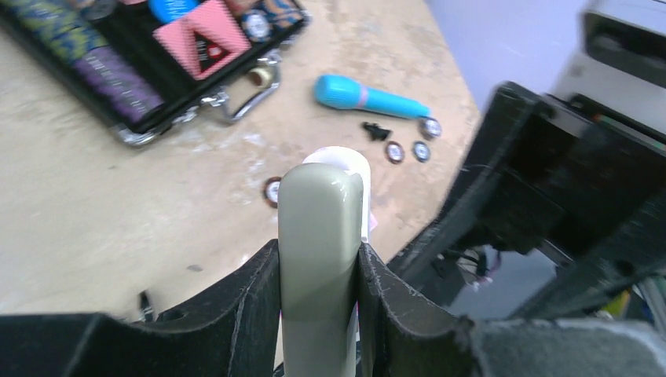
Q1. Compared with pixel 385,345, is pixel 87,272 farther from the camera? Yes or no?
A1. Yes

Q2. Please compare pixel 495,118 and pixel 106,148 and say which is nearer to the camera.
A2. Pixel 495,118

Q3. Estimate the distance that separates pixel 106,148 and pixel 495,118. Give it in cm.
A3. Approx. 33.9 centimeters

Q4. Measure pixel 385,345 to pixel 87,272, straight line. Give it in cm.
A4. Approx. 32.6 centimeters

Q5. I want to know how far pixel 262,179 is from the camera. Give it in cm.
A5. Approx. 41.1 centimeters

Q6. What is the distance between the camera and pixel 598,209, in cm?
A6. Approx. 16.4 centimeters

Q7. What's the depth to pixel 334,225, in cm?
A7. Approx. 11.8 centimeters

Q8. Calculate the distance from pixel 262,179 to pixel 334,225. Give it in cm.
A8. Approx. 30.8 centimeters

